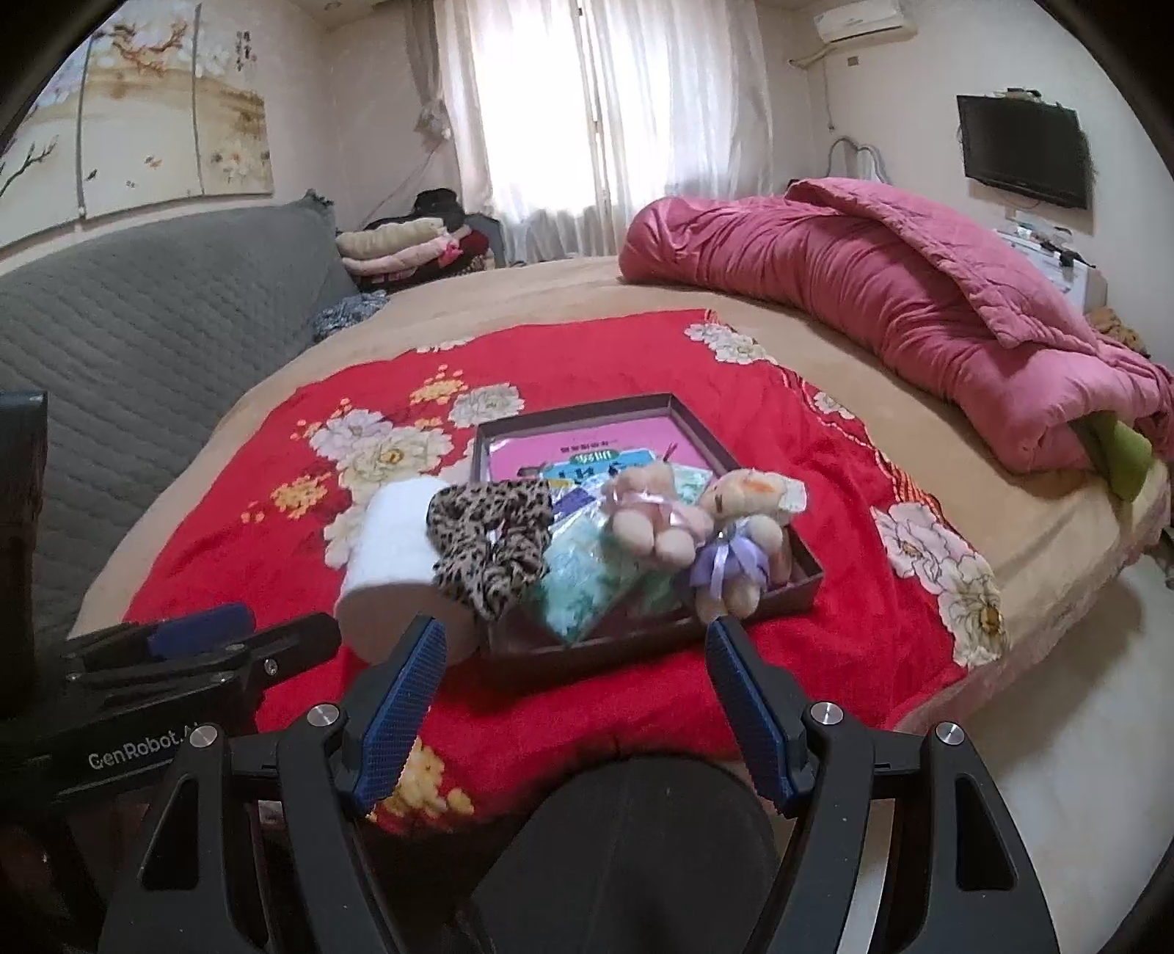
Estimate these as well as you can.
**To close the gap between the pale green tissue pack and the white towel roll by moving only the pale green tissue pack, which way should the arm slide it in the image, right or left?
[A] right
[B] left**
B

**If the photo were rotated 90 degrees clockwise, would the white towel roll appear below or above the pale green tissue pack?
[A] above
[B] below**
A

